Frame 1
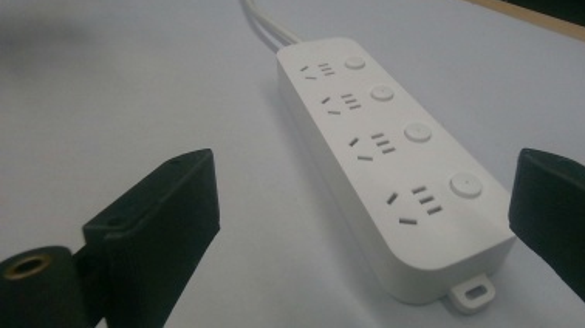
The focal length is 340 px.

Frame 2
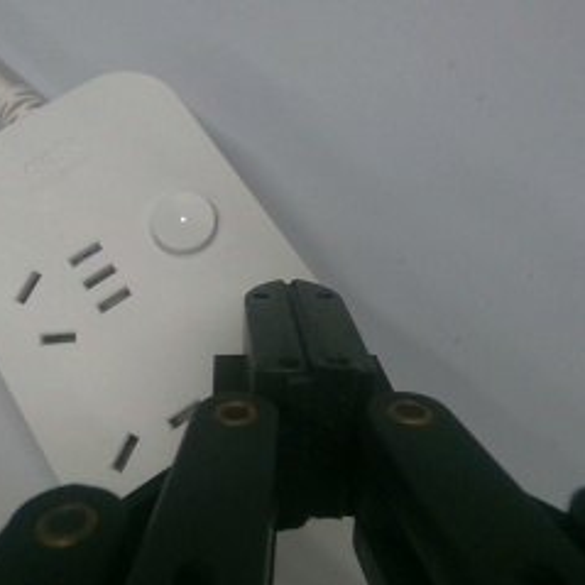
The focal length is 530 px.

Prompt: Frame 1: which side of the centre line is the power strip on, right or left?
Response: right

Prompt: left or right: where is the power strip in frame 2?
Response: left

